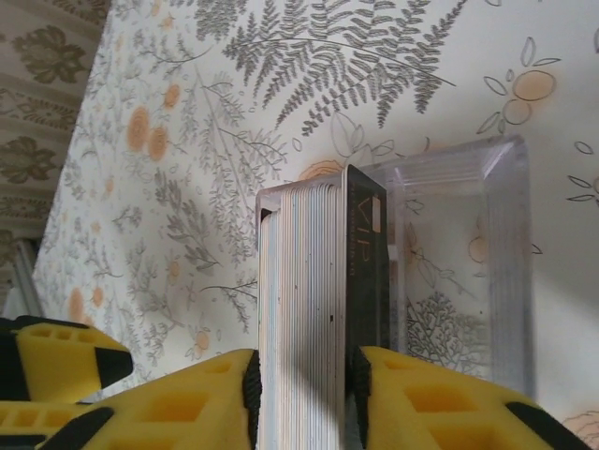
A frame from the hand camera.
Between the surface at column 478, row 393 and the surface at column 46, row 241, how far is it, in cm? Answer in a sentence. The surface at column 46, row 241 and the surface at column 478, row 393 are 52.8 cm apart.
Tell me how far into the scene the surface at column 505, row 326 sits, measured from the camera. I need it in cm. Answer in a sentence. Looking through the camera, the surface at column 505, row 326 is about 13.1 cm away.
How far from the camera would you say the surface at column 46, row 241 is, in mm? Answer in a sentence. Seen from the camera, the surface at column 46, row 241 lies at a depth of 457 mm.
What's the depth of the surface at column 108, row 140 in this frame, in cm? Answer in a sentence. From the viewpoint of this photo, the surface at column 108, row 140 is 35.8 cm away.
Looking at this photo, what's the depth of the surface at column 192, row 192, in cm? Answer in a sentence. The surface at column 192, row 192 sits 26.0 cm from the camera.
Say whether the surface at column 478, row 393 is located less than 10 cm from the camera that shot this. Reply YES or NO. YES
